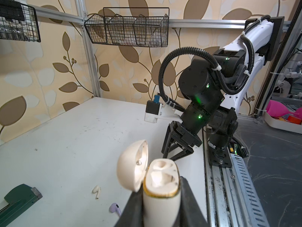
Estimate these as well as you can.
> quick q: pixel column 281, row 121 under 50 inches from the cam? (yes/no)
yes
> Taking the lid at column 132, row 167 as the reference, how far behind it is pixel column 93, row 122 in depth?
Pixel column 93, row 122 is farther by 21.1 inches.
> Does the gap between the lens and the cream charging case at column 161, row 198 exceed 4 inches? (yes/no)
no
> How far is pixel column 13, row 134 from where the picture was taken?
It's about 21.3 inches away.
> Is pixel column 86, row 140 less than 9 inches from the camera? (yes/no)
no
